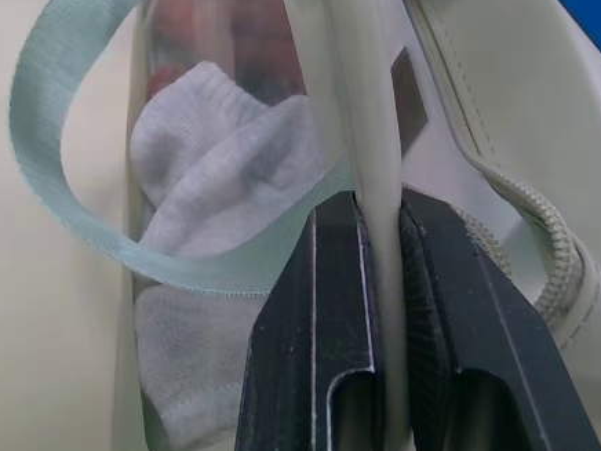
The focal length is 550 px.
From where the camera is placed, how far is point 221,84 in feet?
0.639

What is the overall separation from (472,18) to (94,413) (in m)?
0.157

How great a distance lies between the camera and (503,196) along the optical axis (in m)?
0.098

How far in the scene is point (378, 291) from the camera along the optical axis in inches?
2.98

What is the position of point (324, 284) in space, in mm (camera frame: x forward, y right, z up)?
(66, 3, -7)

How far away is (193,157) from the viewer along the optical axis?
0.608ft

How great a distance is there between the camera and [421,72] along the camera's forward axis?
12.7 cm

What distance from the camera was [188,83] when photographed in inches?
7.50

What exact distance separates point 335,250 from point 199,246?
0.105 metres

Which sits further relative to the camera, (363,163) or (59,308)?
(59,308)

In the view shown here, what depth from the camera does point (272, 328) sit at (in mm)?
65

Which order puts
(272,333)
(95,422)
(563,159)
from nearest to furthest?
1. (272,333)
2. (563,159)
3. (95,422)

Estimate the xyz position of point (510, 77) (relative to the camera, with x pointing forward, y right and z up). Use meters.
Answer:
(0.118, 0.047, 0.033)

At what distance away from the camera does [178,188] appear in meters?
0.174

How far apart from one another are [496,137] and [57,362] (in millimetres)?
148

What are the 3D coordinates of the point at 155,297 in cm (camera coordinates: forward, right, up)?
(16.4, -4.3, -2.1)

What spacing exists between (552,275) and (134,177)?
0.160 m

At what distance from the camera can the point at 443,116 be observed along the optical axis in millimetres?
121

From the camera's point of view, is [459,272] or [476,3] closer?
[459,272]

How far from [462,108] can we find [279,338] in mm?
73

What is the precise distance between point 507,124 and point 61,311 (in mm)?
150

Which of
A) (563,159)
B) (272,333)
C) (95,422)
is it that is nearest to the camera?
(272,333)

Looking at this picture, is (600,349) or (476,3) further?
(476,3)
